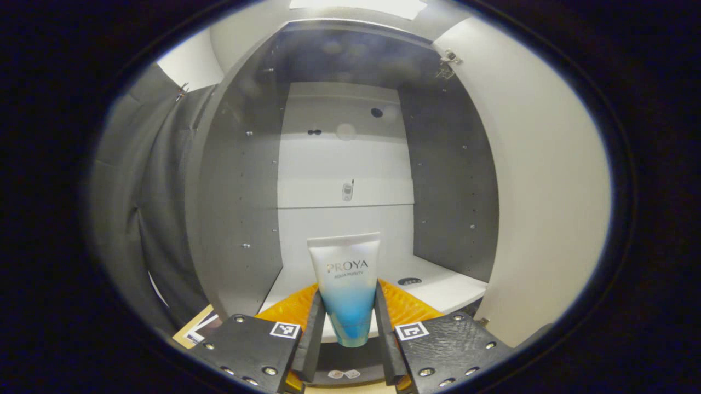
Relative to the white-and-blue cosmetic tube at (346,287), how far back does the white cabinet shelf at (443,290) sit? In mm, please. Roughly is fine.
116
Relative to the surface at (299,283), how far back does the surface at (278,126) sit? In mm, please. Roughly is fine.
75
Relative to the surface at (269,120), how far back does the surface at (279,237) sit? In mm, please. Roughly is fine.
106
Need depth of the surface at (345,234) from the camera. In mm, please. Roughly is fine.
428
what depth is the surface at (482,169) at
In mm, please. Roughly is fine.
228
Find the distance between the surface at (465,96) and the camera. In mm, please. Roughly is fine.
222
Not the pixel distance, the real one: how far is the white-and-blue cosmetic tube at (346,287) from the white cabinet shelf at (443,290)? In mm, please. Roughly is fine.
221
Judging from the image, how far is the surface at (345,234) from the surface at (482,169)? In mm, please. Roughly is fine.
344
